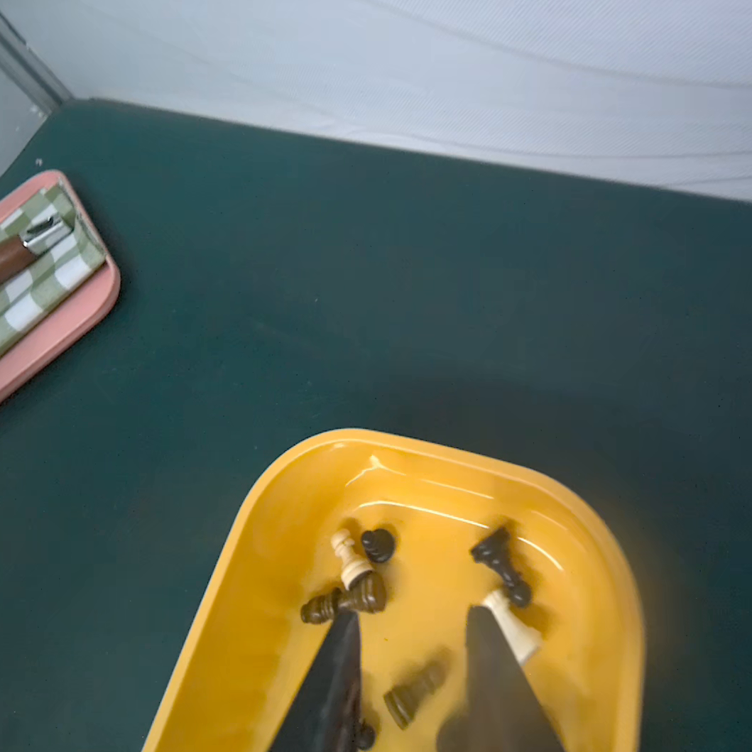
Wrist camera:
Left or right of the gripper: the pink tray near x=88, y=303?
Left

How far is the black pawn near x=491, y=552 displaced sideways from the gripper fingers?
0.043 metres right

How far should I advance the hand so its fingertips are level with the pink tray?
0.301 metres

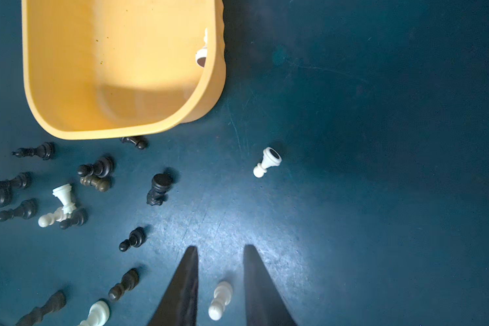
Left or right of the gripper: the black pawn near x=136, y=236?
Left

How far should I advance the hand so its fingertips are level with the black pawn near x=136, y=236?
0.091 metres

